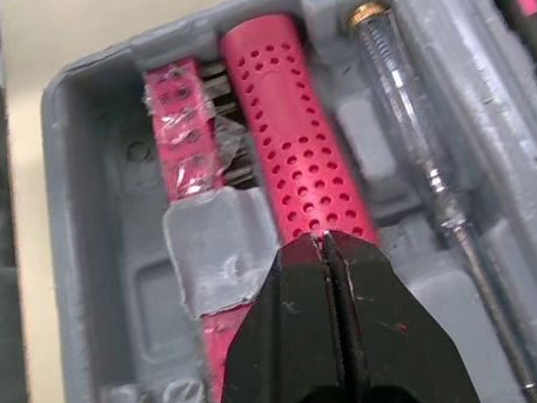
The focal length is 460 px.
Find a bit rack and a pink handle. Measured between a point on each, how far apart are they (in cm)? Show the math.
Bit rack: at (180, 129), depth ≈ 13.0 cm
Pink handle: at (293, 129), depth ≈ 12.1 cm
Difference across the image ≈ 3.2 cm
Depth difference = 13.0 - 12.1 = 0.9 cm
Distance = √(difference across the image² + depth difference²) = √(3.2² + 0.9²) = 3.3 cm
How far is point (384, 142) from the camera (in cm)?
12.2
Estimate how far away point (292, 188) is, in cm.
11.6
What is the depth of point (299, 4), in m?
0.135
